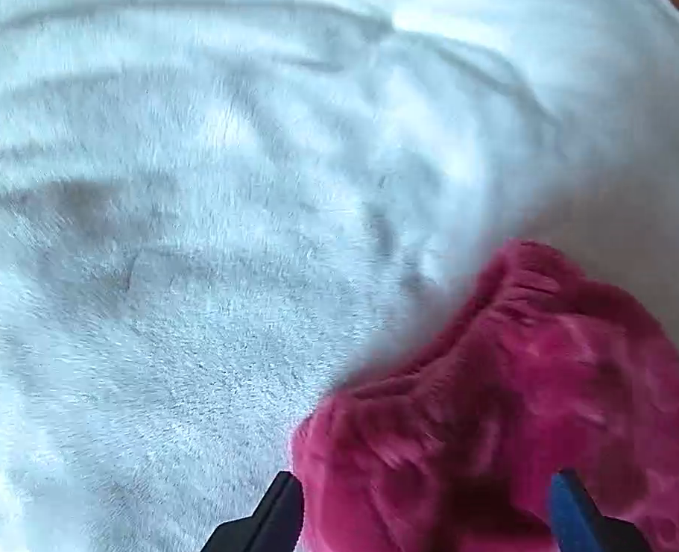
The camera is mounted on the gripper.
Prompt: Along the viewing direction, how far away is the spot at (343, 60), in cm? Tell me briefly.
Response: Around 25.7cm.

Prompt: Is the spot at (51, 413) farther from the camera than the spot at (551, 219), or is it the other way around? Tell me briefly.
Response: It's the spot at (551, 219).

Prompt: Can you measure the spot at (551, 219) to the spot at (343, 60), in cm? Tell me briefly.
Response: I'd say 15.7cm.

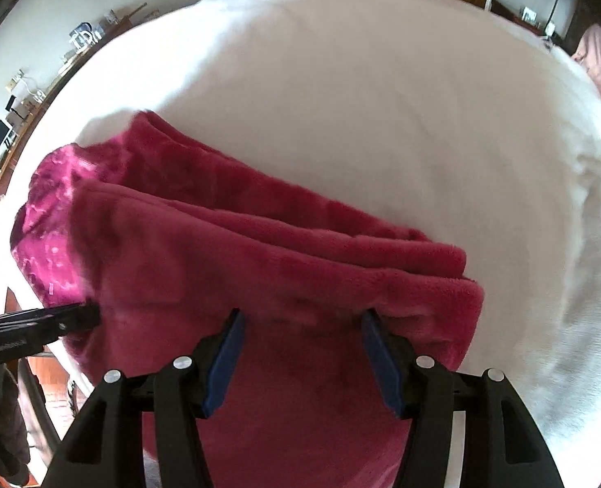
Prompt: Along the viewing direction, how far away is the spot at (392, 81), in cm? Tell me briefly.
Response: Around 20.1cm.

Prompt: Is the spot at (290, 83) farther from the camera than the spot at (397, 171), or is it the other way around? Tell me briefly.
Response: It's the spot at (290, 83).

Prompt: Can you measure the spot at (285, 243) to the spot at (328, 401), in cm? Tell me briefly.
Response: I'd say 8.8cm.

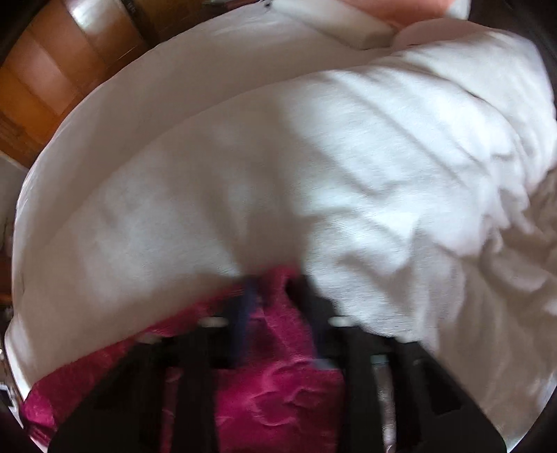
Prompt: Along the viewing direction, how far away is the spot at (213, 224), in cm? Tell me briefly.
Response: Around 12.8cm.

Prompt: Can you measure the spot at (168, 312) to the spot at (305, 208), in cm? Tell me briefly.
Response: I'd say 11.0cm.

